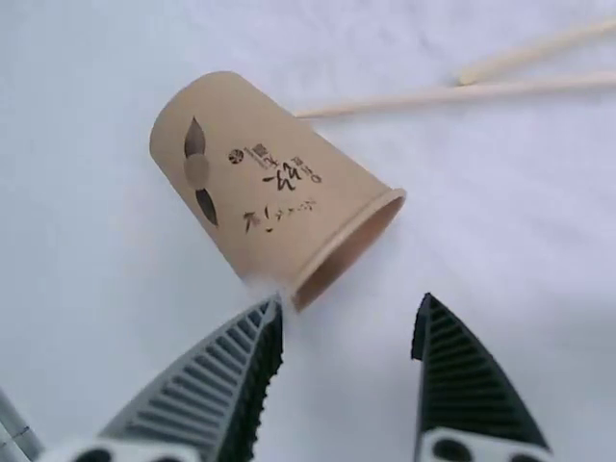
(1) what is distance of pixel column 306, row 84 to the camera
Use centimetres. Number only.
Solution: 19.4
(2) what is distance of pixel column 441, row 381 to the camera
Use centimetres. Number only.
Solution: 9.5
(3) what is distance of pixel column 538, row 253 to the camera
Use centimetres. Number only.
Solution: 17.6
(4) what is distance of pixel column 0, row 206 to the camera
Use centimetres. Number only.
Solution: 31.7
